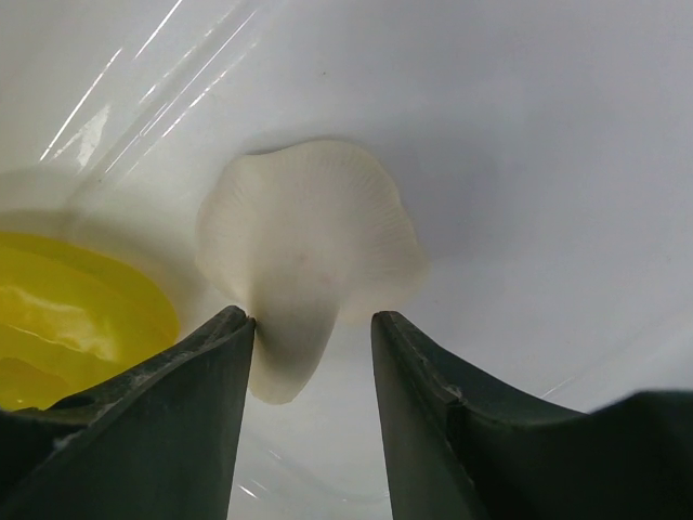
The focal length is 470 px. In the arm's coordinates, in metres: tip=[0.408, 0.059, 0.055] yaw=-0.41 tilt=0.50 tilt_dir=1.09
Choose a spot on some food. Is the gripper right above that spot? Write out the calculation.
Food: pixel (16, 316)
Going straight down, the gripper lands at: (309, 300)
Offset right in the picture ≈ -0.087 m
Offset up in the picture ≈ 0.005 m (as if seen from straight overhead; perspective puts the point's pixel below the landing spot)
Picture right, in the arm's axes = (cos(yaw), sin(yaw)) = (cos(-0.41), sin(-0.41)) = (0.917, -0.399)
Picture up, in the arm's axes = (-sin(yaw), cos(yaw)) = (0.399, 0.917)
Move = offset right * picture right + offset up * picture up = -0.087 * (0.917, -0.399) + 0.005 * (0.399, 0.917) = (-0.078, 0.039) m
New position = tip + move = (0.408, 0.059) + (-0.078, 0.039) = (0.330, 0.098) m
Distance to move = sqrt((-0.078)^2 + 0.039^2) = 0.087 m
Lined up (within 0.02 m)? 0.087 >= 0.02, so no
